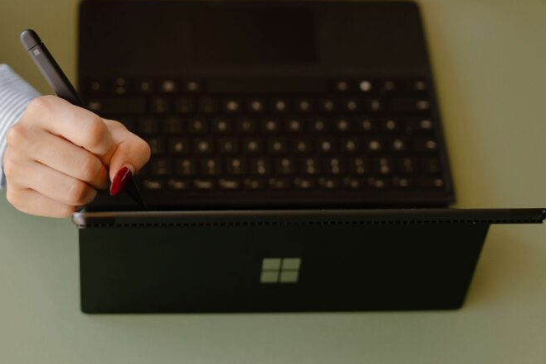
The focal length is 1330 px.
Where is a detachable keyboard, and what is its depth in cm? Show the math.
Pixel: (282, 139)
Opposite edges: (90, 106), (444, 152)
Size in the image = sqrt((444 - 90)^2 + (152 - 106)^2) = 357 px
Real size: about 26.1 cm
Depth = focal length * real size / size in the image = 1330 * 26.1 / 357 = 97.2 cm
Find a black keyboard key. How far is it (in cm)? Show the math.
Pixel: (119, 106)
Opposite edges: (88, 106), (145, 106)
Size in the image = 145 - 88 = 57 px
Real size: about 4.2 cm
Depth = focal length * real size / size in the image = 1330 * 4.2 / 57 = 98.0 cm
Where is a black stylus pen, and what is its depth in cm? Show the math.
Pixel: (64, 88)
Opposite edges: (24, 30), (145, 209)
Size in the image = sqrt((145 - 24)^2 + (209 - 30)^2) = 216 px
Real size: about 14.0 cm
Depth = focal length * real size / size in the image = 1330 * 14.0 / 216 = 86.2 cm
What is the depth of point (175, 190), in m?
0.940
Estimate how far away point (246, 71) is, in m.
1.013
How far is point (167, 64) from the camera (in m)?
1.010
